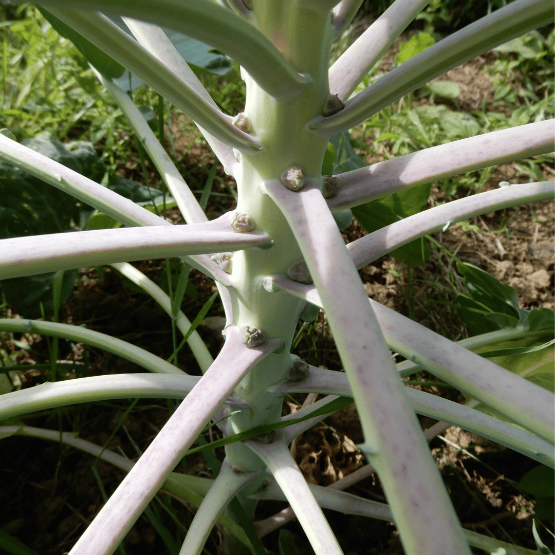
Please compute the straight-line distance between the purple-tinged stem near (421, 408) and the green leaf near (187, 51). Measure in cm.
29.3 centimeters.
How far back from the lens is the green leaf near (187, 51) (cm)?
49.2 centimeters.
